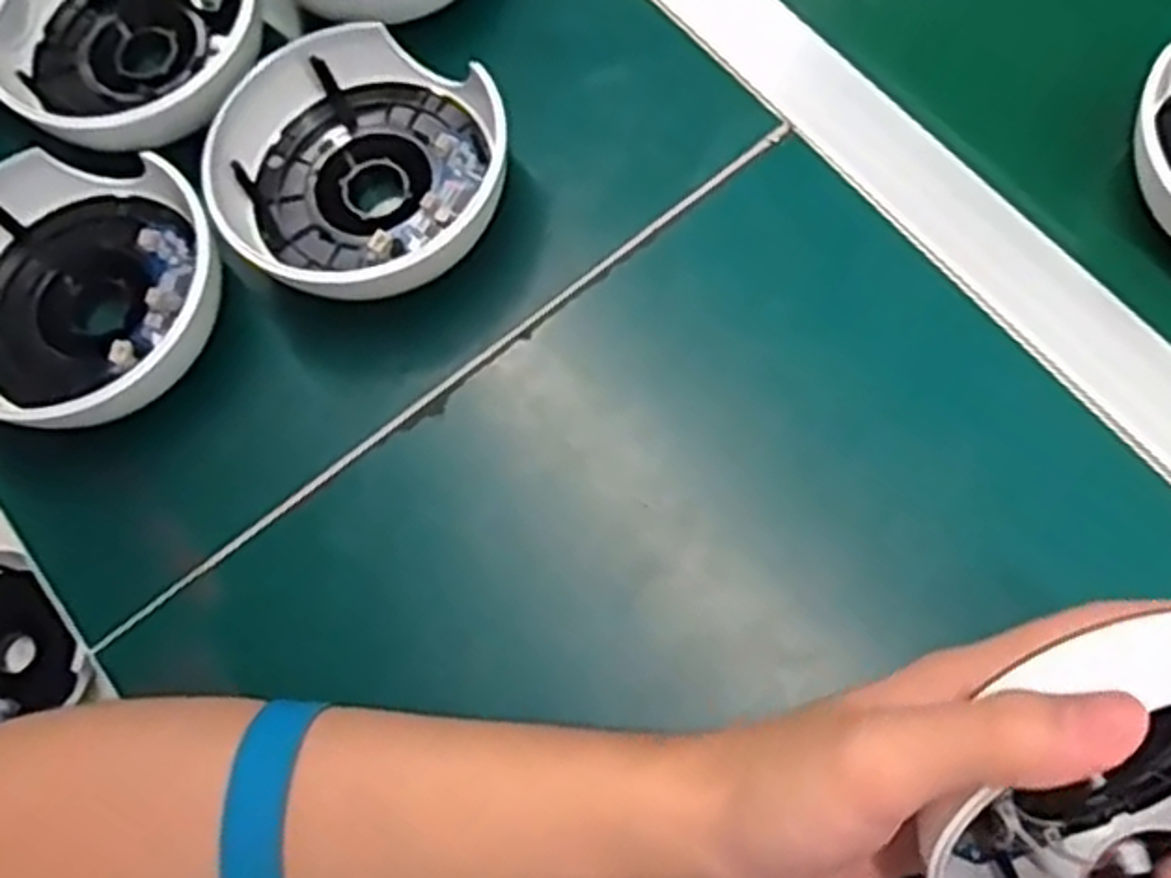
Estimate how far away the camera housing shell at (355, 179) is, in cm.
44.6
